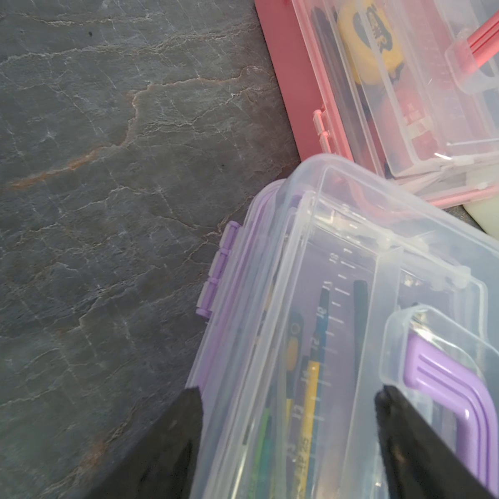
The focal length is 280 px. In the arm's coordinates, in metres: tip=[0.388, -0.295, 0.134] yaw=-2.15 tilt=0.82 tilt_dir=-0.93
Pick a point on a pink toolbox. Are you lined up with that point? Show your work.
Pink toolbox: pixel (417, 90)
Spot straight below the gripper: (226, 368)
Error right in the picture ≈ 0.092 m
Error up in the picture ≈ 0.158 m
Picture right, in the arm's axes = (cos(yaw), sin(yaw)) = (cos(-2.15), sin(-2.15)) = (-0.547, -0.837)
Picture up, in the arm's axes = (-sin(yaw), cos(yaw)) = (0.837, -0.547)
Move = error right × picture right + error up × picture up = 0.092 × (-0.547, -0.837) + 0.158 × (0.837, -0.547) = (0.082, -0.163) m
New position = tip + move = (0.388, -0.295) + (0.082, -0.163) = (0.470, -0.458) m
Length of the move = √(0.082² + (-0.163)²) = 0.182 m
Lined up (within 0.02 m)? 0.182 ≥ 0.02, so no
